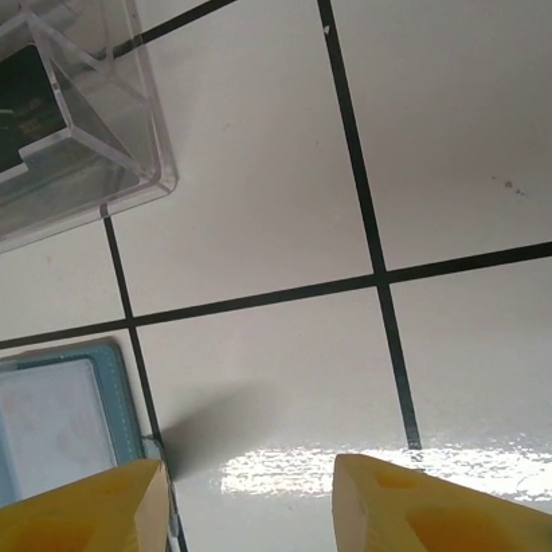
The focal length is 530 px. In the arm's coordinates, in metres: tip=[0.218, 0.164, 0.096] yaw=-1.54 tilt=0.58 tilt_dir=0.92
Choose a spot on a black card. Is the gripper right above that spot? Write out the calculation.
Black card: pixel (10, 97)
Spot straight below the gripper: (370, 368)
Error right in the picture ≈ -0.105 m
Error up in the picture ≈ 0.089 m
Picture right, in the arm's axes = (cos(yaw), sin(yaw)) = (cos(-1.54), sin(-1.54)) = (0.031, -1.000)
Picture up, in the arm's axes = (-sin(yaw), cos(yaw)) = (1.000, 0.031)
Move = error right * picture right + error up * picture up = -0.105 * (0.031, -1.000) + 0.089 * (1.000, 0.031) = (0.086, 0.108) m
Target = tip + move = (0.218, 0.164) + (0.086, 0.108) = (0.304, 0.272) m
Distance to move = sqrt(0.086^2 + 0.108^2) = 0.138 m
Lined up (within 0.02 m)? 0.138 >= 0.02, so no
